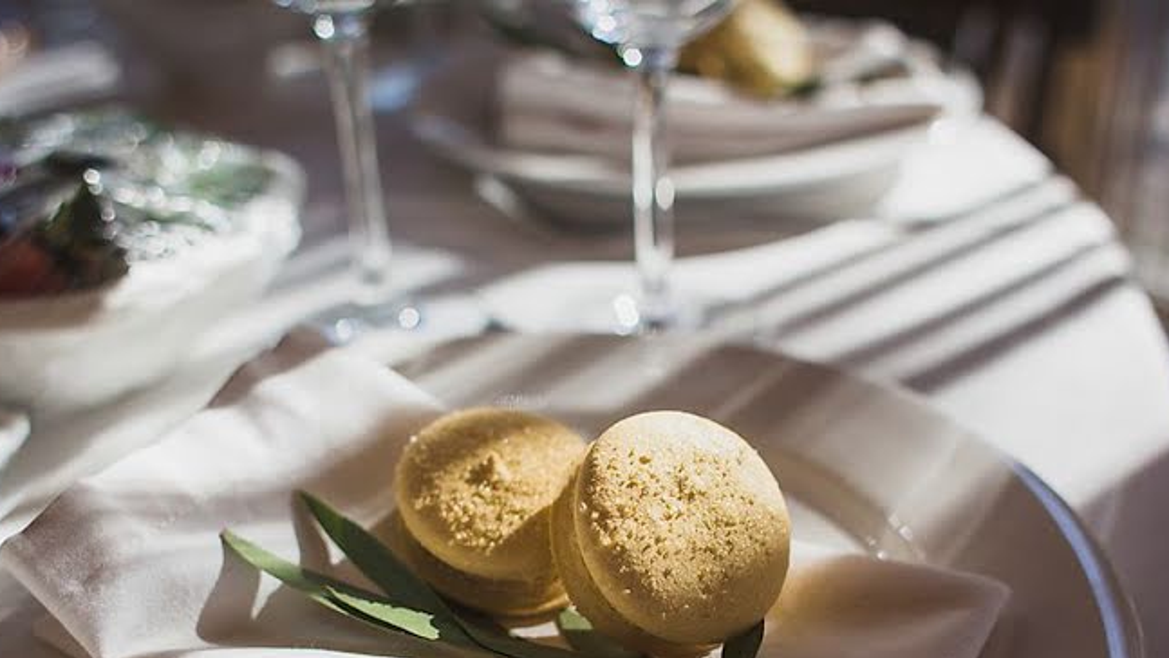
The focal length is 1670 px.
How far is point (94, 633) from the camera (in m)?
0.369
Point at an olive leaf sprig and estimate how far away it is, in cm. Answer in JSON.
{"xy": [494, 639], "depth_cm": 37.8}
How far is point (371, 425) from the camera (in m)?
0.444
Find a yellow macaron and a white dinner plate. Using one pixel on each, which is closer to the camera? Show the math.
Yellow macaron: at (673, 534), depth: about 37.7 cm
White dinner plate: at (609, 185), depth: about 63.4 cm
Compare the depths: 37.7 < 63.4
Closer to the camera: yellow macaron
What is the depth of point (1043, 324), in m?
0.556
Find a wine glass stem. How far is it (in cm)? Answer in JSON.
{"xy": [356, 150], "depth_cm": 58.2}
